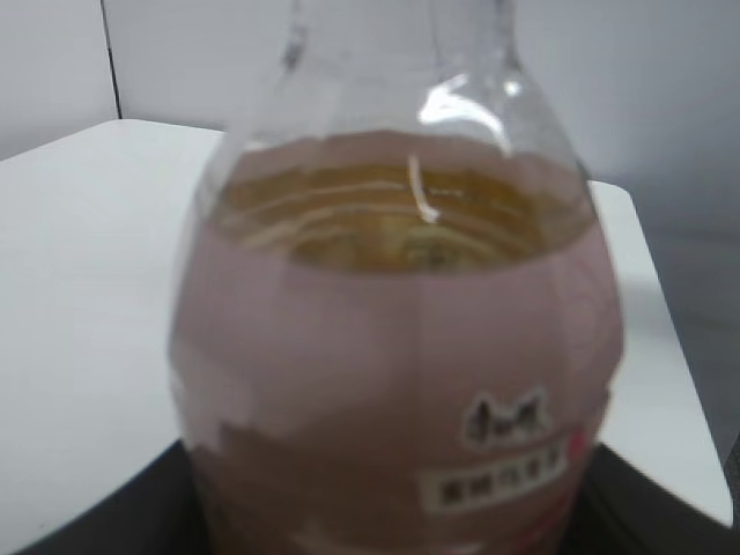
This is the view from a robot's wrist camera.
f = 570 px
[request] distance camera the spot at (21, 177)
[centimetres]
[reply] 43.1 centimetres
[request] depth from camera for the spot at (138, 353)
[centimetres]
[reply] 28.0 centimetres
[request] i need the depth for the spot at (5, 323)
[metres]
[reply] 0.290 metres
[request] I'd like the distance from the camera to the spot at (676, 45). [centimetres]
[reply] 42.1 centimetres
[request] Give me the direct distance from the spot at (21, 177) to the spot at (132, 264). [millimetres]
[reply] 159 millimetres
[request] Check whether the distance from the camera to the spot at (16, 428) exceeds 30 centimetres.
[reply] no
